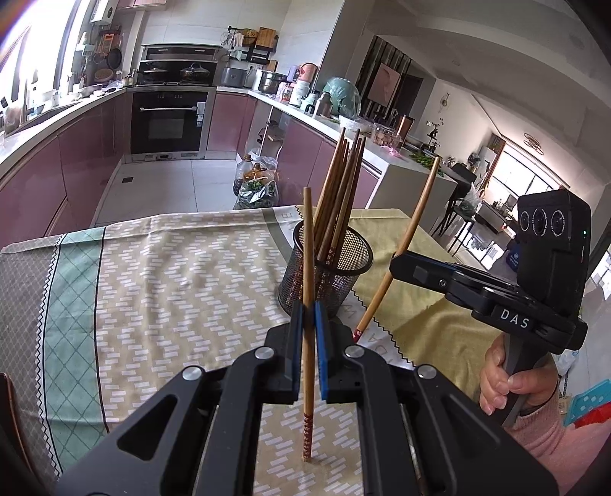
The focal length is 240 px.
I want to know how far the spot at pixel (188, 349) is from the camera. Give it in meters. 0.20
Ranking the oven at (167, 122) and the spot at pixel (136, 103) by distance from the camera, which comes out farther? oven at (167, 122)
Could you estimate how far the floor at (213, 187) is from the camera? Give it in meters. 1.81
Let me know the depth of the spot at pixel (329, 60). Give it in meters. 1.41
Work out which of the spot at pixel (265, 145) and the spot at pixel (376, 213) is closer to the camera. spot at pixel (376, 213)
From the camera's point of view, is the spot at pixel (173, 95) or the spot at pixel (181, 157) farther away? spot at pixel (181, 157)
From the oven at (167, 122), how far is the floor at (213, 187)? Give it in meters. 0.89
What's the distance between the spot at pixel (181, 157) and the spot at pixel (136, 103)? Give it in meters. 0.79
